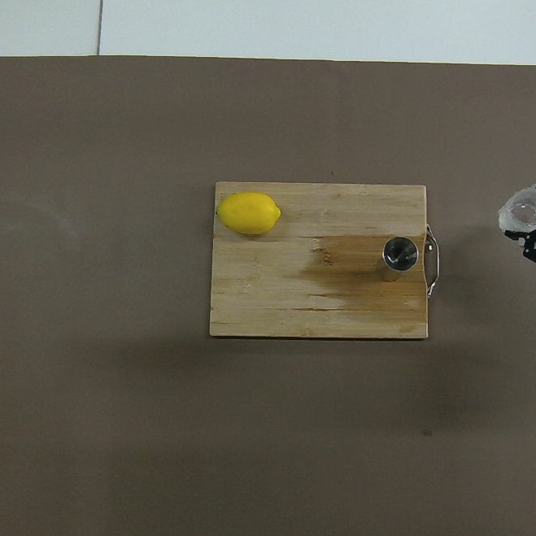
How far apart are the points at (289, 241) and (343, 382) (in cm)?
23.5
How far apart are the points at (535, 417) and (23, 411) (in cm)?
77.7
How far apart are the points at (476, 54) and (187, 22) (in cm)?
49.0
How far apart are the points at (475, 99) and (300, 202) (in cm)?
34.3
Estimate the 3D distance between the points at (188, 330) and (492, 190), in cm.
53.4
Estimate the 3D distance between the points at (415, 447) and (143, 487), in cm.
41.2
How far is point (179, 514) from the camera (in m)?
0.825
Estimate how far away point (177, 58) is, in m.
0.929
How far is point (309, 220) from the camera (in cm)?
87.5
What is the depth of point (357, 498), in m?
0.838
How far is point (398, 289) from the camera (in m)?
0.859
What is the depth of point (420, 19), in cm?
94.9
